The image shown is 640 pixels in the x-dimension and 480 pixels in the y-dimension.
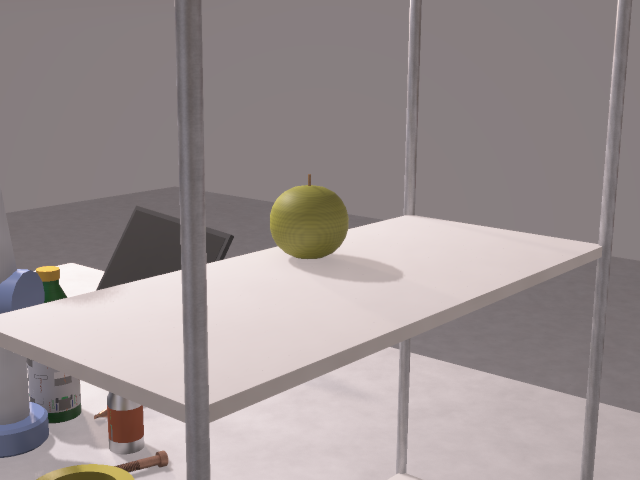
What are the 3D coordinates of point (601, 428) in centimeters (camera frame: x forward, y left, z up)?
(119.0, -37.2, -24.9)

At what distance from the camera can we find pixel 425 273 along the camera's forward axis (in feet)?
2.40

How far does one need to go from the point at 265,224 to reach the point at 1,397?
4863mm

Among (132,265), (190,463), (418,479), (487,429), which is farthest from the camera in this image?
(132,265)

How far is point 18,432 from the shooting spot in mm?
1089

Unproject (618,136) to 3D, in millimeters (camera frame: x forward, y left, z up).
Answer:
(811, -269, 93)

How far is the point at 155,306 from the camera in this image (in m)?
0.64

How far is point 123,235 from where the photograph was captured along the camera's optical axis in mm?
1711

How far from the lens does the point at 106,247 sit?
5.25 meters

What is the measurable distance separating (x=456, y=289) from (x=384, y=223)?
0.828ft

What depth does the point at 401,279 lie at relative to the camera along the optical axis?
71.3 centimetres

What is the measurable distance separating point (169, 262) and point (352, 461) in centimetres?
60.7

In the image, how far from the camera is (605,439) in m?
1.16

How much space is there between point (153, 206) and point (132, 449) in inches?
218.39

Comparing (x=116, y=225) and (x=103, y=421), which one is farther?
(x=116, y=225)

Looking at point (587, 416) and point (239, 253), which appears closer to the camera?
point (587, 416)

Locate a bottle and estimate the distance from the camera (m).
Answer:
(124, 425), 1.095 m

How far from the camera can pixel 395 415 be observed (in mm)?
1225
